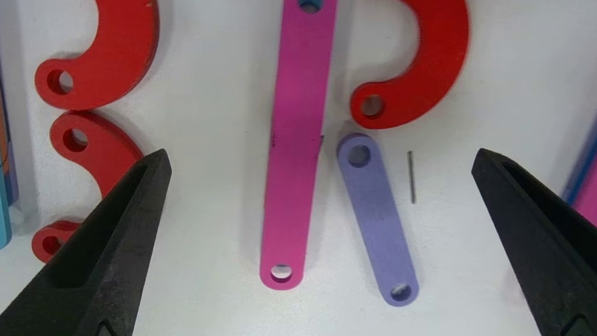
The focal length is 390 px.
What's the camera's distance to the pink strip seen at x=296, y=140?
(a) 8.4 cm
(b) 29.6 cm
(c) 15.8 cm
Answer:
(c) 15.8 cm
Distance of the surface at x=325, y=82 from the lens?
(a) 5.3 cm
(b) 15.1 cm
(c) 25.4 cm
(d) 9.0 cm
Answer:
(b) 15.1 cm
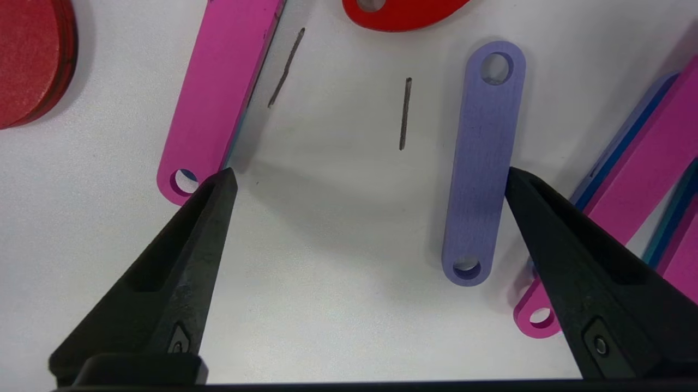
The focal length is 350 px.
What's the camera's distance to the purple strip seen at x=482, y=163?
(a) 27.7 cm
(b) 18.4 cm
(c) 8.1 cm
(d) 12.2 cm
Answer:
(d) 12.2 cm
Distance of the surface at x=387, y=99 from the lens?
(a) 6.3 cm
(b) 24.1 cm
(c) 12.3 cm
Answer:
(c) 12.3 cm
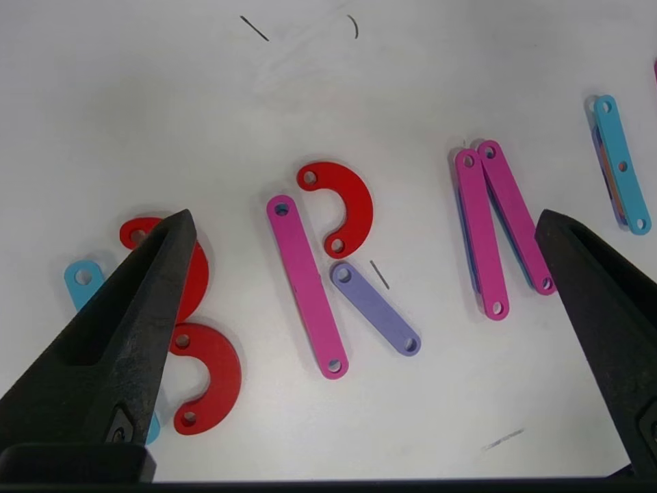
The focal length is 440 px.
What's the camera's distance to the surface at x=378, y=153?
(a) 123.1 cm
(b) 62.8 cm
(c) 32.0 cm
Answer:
(c) 32.0 cm
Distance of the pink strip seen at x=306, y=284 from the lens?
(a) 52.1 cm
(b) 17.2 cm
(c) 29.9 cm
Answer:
(c) 29.9 cm
